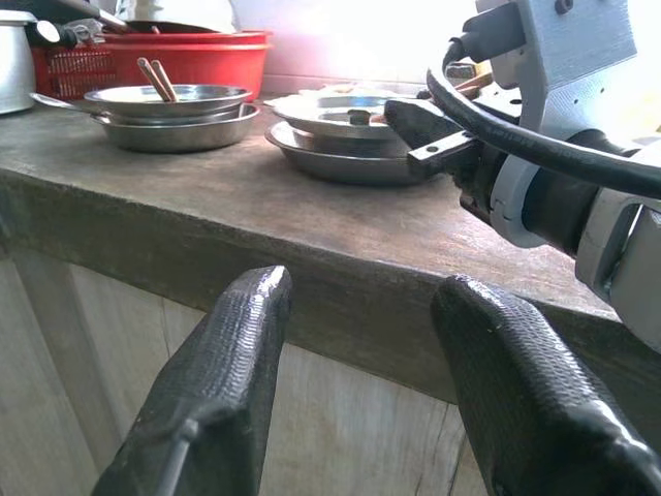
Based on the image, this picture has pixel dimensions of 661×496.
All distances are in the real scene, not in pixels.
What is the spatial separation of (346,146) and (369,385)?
0.551ft

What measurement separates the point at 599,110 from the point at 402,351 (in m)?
0.147

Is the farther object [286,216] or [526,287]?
[286,216]

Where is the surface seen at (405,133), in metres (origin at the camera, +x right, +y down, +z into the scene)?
(0.041, -0.063, 0.241)

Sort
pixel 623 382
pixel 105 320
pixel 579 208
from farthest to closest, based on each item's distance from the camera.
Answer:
pixel 105 320
pixel 623 382
pixel 579 208

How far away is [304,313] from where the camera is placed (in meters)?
0.255

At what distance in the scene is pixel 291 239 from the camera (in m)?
0.240

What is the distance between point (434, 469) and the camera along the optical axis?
0.291 m

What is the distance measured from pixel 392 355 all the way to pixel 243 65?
1.852 feet

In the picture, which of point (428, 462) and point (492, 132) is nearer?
point (492, 132)

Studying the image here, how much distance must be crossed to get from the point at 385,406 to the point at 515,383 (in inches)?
9.47

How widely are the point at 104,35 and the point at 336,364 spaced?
1.918 feet

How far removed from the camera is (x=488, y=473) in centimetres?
6.9

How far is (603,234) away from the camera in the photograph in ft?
0.433

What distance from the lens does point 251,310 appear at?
73 millimetres

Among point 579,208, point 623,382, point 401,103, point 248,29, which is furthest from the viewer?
point 248,29

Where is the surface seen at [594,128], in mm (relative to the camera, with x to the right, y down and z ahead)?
(94, -42, 152)

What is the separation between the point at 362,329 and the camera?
0.784 feet

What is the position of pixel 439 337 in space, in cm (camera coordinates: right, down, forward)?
(2.4, 2.1, 9.6)

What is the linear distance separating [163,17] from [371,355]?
0.577m

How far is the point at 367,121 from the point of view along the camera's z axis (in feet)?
0.968

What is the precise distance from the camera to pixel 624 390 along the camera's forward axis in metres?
0.183

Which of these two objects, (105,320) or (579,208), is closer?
(579,208)
